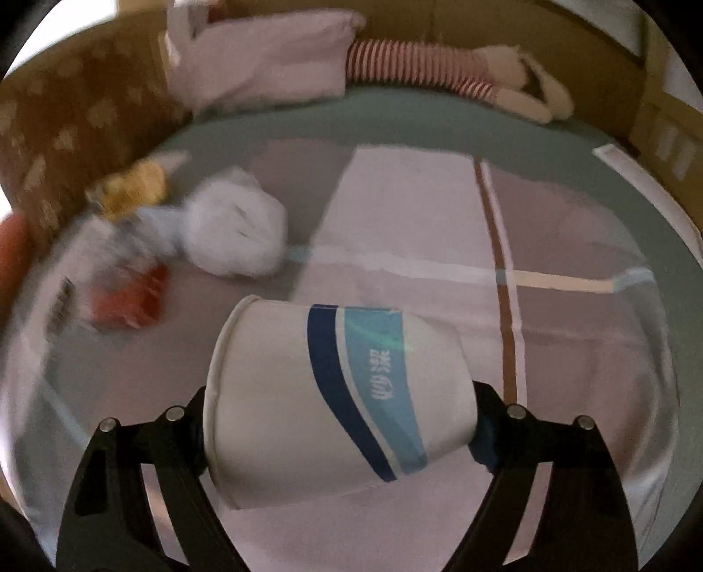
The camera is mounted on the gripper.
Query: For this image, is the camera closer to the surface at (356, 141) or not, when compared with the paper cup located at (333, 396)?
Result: nope
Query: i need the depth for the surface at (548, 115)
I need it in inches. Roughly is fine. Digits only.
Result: 18
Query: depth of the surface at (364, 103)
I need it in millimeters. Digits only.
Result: 448
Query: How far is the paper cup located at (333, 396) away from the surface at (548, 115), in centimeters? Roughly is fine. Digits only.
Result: 79
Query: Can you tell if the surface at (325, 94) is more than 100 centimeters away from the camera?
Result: nope
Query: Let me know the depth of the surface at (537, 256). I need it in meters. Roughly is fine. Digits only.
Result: 0.19
